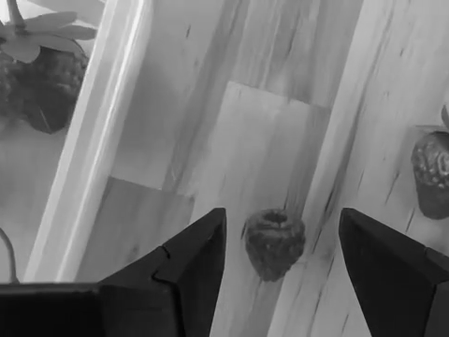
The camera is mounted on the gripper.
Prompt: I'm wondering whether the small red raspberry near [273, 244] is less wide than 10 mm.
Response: no

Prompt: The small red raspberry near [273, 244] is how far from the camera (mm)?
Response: ~110 mm

